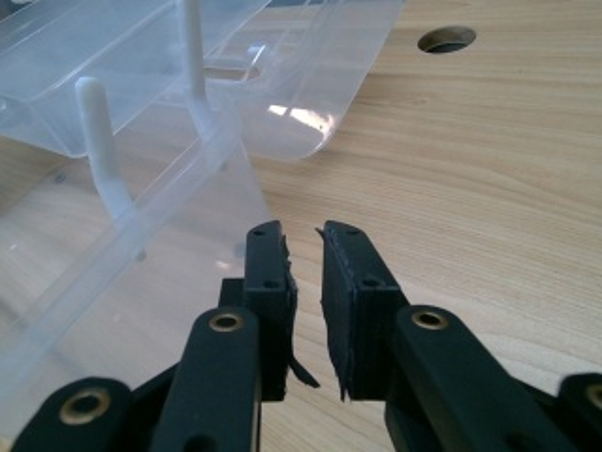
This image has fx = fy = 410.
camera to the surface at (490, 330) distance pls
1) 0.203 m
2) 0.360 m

1) 0.203 m

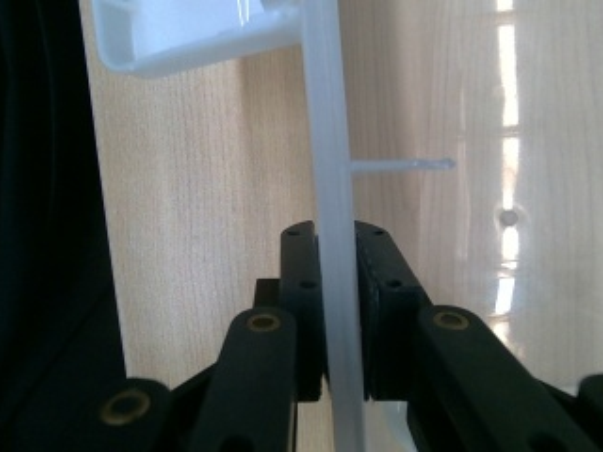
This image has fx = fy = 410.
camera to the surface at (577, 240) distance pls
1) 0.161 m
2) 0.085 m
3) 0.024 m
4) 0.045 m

1) 0.161 m

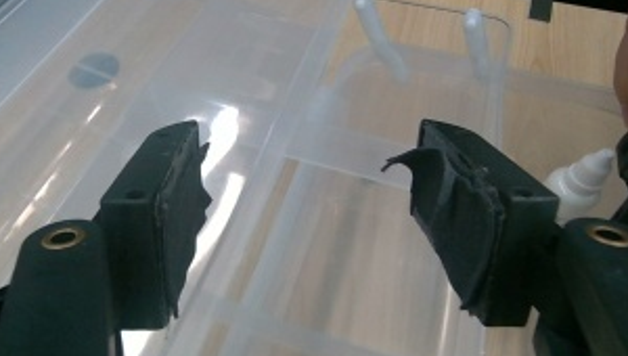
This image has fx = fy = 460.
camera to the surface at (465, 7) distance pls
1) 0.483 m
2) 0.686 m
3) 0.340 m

1) 0.483 m

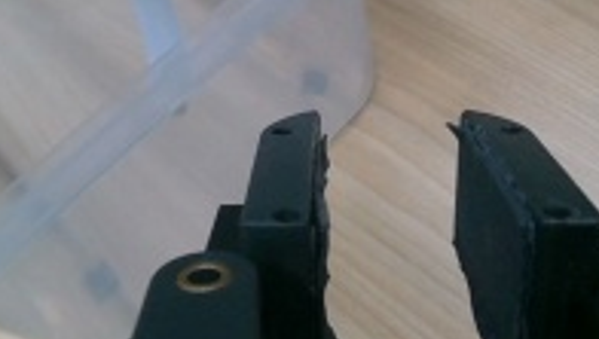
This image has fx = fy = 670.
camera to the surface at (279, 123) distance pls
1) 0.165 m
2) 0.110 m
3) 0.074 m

2) 0.110 m

